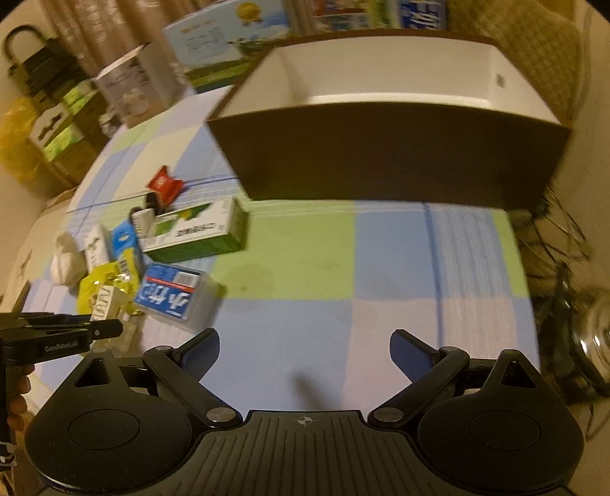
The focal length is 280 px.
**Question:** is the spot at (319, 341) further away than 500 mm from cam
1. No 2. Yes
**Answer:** 1

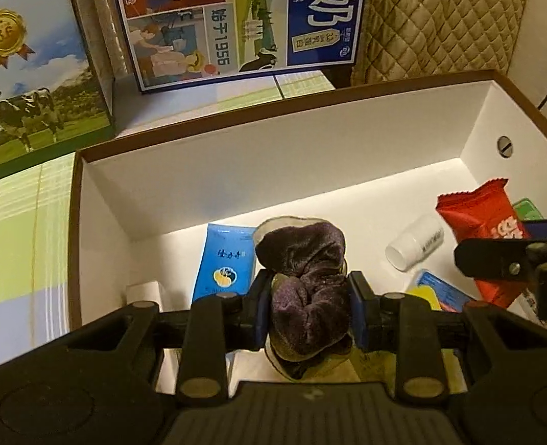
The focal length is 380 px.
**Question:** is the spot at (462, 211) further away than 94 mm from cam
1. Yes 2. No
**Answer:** 1

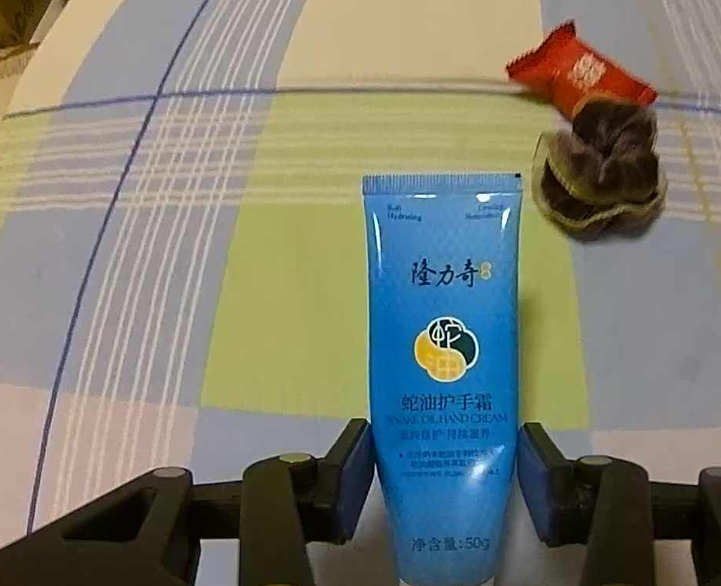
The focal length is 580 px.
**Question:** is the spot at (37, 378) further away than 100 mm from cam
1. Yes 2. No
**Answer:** 1

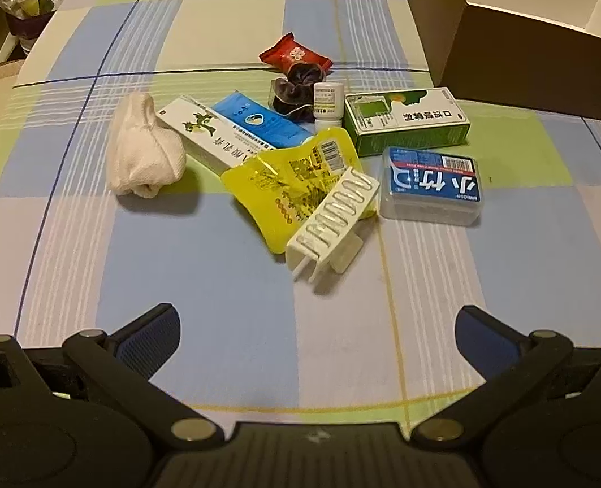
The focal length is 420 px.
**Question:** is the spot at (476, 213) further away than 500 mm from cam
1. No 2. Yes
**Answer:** 1

